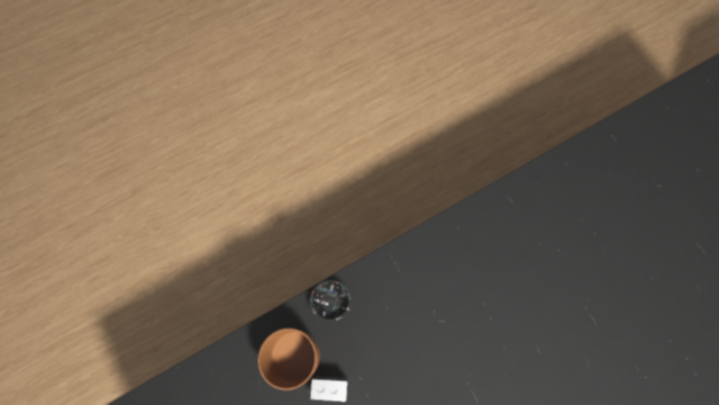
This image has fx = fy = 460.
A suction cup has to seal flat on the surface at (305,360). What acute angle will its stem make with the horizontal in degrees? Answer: 90
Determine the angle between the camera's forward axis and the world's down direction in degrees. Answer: 16
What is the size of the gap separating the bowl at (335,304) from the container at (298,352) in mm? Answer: 40
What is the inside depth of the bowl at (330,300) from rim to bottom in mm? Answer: 31
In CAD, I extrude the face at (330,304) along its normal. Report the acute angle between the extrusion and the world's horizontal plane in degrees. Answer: 89
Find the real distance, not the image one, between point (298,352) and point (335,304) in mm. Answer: 127
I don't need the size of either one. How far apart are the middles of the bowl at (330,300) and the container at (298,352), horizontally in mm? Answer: 136
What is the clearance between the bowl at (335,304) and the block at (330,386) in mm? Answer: 113
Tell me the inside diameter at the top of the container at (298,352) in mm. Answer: 105
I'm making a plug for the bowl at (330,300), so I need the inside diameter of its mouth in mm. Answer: 79
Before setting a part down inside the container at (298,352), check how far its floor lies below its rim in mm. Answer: 112
